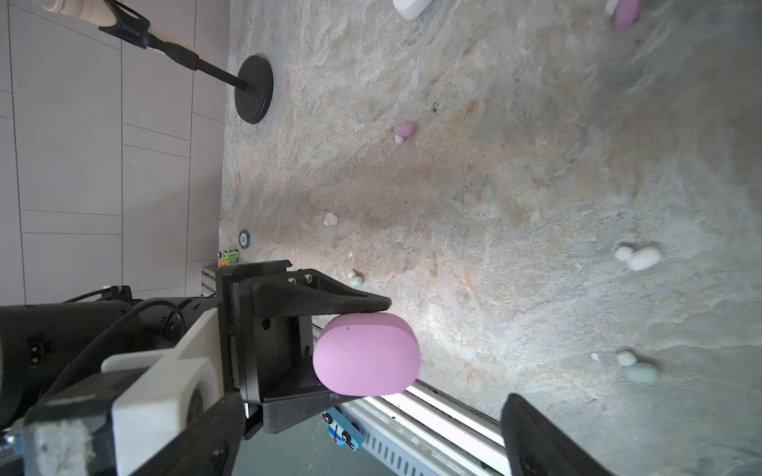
Q1. Where should a highlight box go to cover the mint earbud near x=639, y=373, left or right?
A1. Right

Q2. If the photo were read like a map with north at the top, which of the mint earbud near x=639, y=373 or the white earbud near x=638, y=258 would be further north?
A2. The white earbud

Q3. If y grows downward from the top of the photo, does the white earbud near x=638, y=258 have a bigger y than the mint earbud near x=639, y=373?
A3. No

